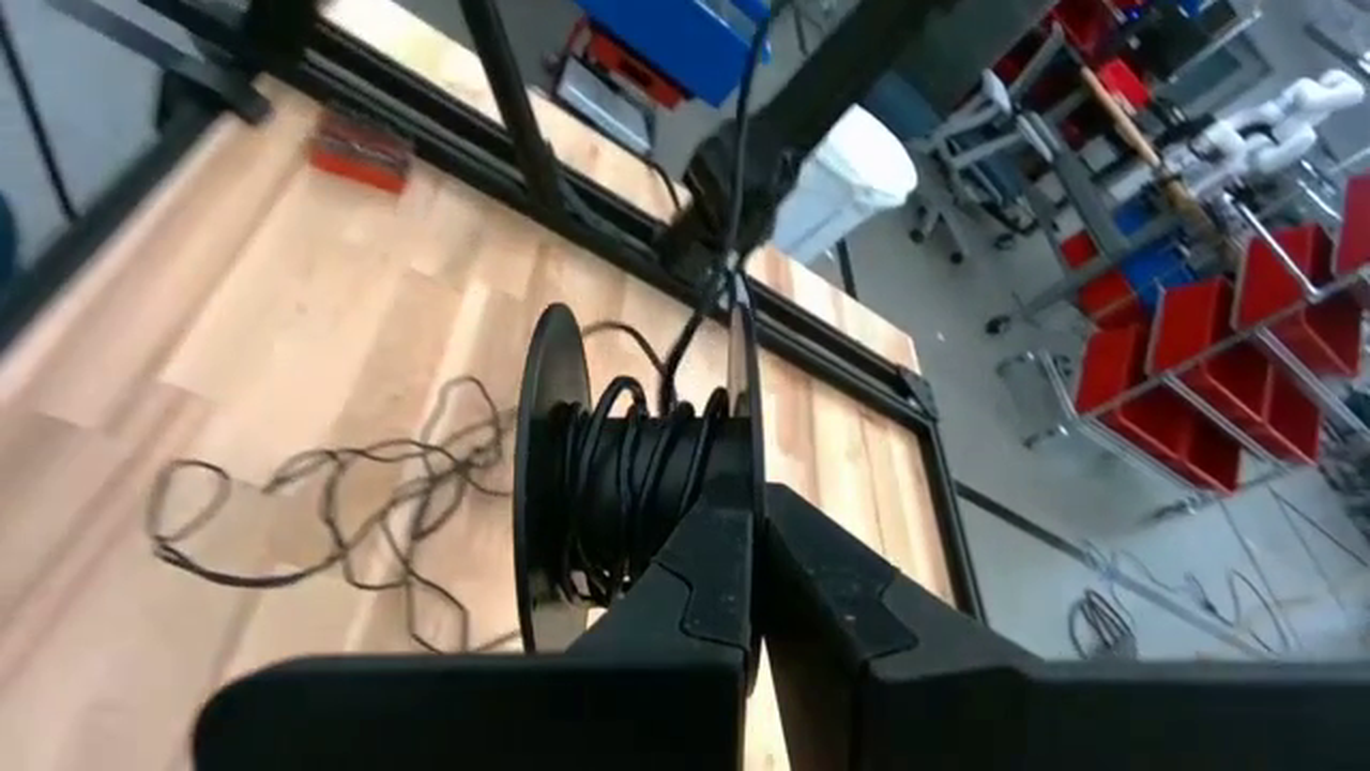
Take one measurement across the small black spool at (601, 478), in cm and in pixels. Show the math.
Actual span: about 3.8 cm
Opposite edges: (516, 478), (758, 478)
Span in the image = 758 - 516 = 242 px
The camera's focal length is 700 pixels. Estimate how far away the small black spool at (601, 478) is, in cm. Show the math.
Depth = focal length * actual span / span in the image = 700 * 3.8 / 242 = 11.0 cm
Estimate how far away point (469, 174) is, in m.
0.57
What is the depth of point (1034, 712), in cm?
3.7
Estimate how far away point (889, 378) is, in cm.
81.5
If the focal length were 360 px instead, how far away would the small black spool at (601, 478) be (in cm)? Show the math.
Depth = focal length * actual span / span in the image = 360 * 3.8 / 242 = 5.7 cm
